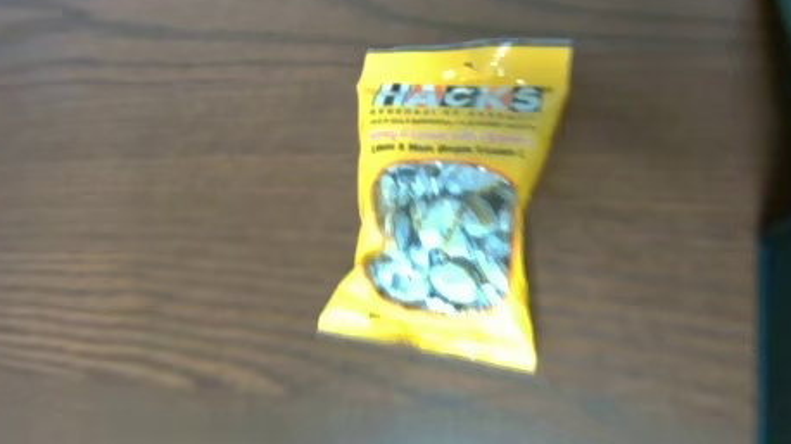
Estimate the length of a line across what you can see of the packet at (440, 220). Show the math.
Actual span: about 17.0 cm
Opposite edges: (426, 350), (461, 44)
Span in pixels = sqrt((461 - 426)^2 + (350 - 44)^2) = 308 px
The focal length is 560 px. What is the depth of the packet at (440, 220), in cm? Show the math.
Depth = focal length * actual span / span in pixels = 560 * 17.0 / 308 = 30.9 cm
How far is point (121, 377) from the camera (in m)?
0.343
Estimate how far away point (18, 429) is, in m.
0.355
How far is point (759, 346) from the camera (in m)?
0.268
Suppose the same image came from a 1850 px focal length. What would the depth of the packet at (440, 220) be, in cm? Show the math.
Depth = focal length * actual span / span in pixels = 1850 * 17.0 / 308 = 102.1 cm
